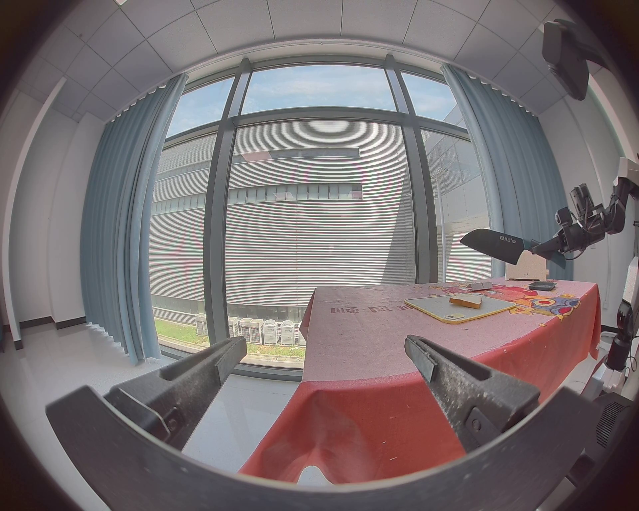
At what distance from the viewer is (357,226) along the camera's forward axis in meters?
1.162

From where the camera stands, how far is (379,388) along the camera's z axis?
0.141m

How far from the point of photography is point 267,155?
3.815 feet

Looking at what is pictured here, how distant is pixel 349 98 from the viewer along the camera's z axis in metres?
1.148

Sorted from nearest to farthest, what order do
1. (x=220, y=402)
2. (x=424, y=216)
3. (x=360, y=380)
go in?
(x=360, y=380)
(x=220, y=402)
(x=424, y=216)

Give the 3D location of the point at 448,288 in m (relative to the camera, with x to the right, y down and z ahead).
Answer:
(0.502, 0.132, 0.573)

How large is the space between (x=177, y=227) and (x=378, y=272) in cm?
153.8

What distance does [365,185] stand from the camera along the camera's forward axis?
1159 mm

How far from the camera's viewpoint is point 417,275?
3.734ft

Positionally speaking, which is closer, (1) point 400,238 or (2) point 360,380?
(2) point 360,380

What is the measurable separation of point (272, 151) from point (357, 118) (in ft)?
2.329

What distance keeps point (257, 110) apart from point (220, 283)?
1.424 m

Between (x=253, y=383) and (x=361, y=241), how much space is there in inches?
48.91

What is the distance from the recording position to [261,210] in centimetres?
116.9

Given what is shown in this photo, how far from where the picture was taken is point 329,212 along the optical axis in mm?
1161

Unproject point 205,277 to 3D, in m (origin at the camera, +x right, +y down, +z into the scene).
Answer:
(-0.728, 0.150, 0.994)

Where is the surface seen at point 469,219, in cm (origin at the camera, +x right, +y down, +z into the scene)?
(116.8, -27.3, 108.1)

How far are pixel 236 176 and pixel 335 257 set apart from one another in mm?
947

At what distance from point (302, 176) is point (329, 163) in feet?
0.714

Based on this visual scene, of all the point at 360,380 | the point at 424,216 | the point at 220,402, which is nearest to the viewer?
the point at 360,380

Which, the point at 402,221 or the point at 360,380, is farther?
the point at 402,221

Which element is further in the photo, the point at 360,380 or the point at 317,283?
the point at 317,283

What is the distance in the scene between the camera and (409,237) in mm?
1163
